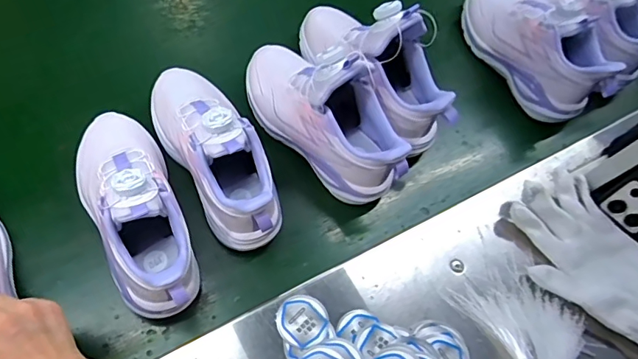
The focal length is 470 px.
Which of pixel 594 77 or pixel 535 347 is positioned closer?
pixel 535 347

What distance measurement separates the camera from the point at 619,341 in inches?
19.36

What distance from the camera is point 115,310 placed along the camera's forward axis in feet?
1.411

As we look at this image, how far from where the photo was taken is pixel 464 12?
68.6cm

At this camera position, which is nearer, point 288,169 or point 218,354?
point 218,354

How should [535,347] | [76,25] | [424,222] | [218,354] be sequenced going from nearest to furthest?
1. [218,354]
2. [535,347]
3. [424,222]
4. [76,25]

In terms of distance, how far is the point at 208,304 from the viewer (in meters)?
0.455

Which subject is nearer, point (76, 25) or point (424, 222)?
point (424, 222)

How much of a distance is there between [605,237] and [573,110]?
0.174 metres

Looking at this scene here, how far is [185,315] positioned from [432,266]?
0.253 metres

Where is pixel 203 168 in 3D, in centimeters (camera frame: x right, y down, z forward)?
(-10.7, -1.0, 42.6)

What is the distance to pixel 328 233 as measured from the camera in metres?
0.511

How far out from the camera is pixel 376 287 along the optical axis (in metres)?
0.463

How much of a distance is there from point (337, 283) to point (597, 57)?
0.433m

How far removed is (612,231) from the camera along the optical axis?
20.99 inches

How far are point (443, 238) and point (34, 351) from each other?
0.390m

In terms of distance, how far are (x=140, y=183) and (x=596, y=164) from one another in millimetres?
528

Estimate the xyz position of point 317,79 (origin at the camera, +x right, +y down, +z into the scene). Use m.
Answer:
(-0.003, -0.096, 0.462)

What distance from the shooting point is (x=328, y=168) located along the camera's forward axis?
50.3 cm

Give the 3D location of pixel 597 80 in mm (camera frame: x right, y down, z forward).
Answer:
(318, -112, 581)

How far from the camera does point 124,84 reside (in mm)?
551

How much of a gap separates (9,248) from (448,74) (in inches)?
22.65

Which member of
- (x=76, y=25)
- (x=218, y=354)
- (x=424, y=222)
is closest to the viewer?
(x=218, y=354)
